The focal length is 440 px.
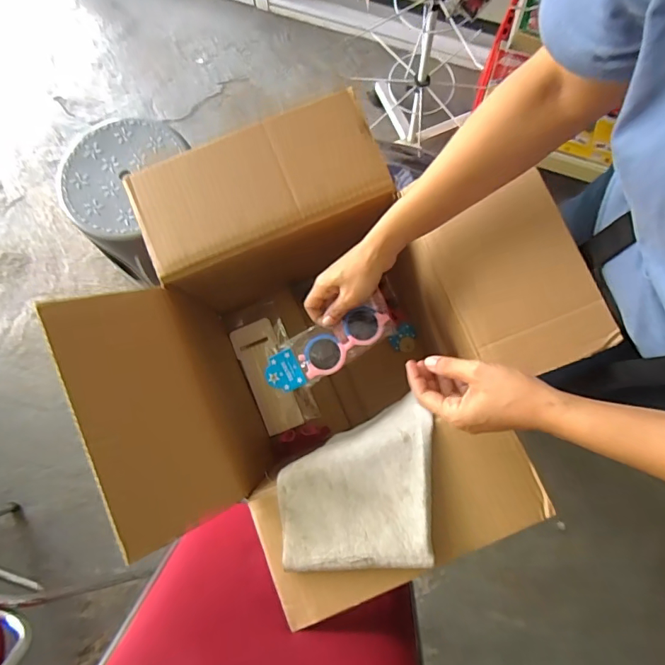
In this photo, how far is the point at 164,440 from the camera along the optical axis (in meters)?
0.487

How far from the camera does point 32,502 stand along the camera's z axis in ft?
3.978

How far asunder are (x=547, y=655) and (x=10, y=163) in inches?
84.64

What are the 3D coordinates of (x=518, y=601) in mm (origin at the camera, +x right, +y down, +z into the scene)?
(495, 714, 1167)

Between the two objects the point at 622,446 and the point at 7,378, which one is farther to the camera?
the point at 7,378

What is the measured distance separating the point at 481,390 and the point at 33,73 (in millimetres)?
1878

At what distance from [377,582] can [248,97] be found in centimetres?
151.7

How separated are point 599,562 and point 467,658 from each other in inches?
17.11

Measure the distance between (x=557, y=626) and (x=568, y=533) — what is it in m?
0.235

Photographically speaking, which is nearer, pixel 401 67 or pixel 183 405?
pixel 183 405

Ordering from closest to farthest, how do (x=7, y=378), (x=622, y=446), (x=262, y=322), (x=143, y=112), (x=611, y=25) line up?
(x=611, y=25)
(x=622, y=446)
(x=262, y=322)
(x=7, y=378)
(x=143, y=112)

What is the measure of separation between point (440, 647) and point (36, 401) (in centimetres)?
130.6

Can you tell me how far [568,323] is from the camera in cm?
48.9

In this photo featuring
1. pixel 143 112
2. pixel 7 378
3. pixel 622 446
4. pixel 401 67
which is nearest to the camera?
pixel 622 446

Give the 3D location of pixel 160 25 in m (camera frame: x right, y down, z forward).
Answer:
(-0.611, -1.092, 1.566)

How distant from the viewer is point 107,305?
488 mm

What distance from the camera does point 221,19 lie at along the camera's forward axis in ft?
5.133

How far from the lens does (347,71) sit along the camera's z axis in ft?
5.080

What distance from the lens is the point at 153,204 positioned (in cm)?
55.1

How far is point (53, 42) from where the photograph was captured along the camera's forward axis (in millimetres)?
1555

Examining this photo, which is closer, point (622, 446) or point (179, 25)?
point (622, 446)

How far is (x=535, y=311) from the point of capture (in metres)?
0.504

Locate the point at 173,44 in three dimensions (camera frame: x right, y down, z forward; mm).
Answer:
(-558, -1013, 1545)
